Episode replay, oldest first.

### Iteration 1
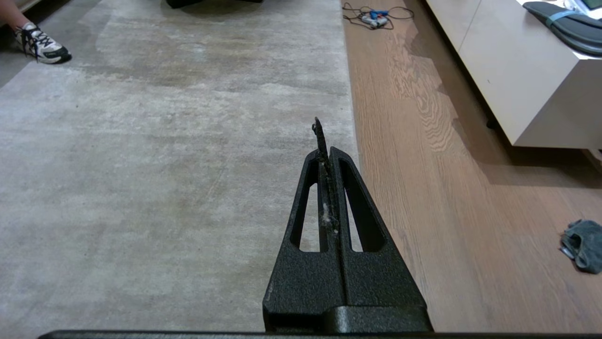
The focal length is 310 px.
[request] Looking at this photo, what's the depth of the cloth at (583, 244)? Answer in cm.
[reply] 79.9 cm.
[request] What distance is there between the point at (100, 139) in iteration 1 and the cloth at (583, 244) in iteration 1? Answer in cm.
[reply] 150.0 cm.
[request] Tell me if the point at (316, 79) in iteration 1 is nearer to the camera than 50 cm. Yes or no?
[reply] No.

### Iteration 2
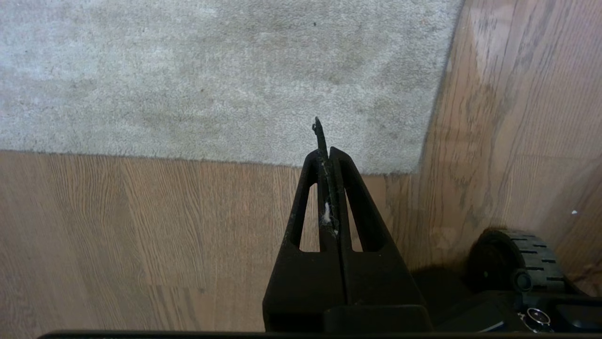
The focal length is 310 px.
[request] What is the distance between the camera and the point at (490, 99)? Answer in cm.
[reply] 43.9 cm.
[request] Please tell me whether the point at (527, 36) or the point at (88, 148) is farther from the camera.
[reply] The point at (88, 148).
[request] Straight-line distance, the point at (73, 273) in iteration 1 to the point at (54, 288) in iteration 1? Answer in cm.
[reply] 4.7 cm.
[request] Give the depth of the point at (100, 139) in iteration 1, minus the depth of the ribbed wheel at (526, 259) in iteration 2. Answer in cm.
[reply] 62.3 cm.
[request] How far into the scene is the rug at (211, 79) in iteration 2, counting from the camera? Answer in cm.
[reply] 42.9 cm.
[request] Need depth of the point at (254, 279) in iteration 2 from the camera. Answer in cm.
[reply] 59.8 cm.
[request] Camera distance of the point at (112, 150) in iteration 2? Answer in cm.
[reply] 48.5 cm.
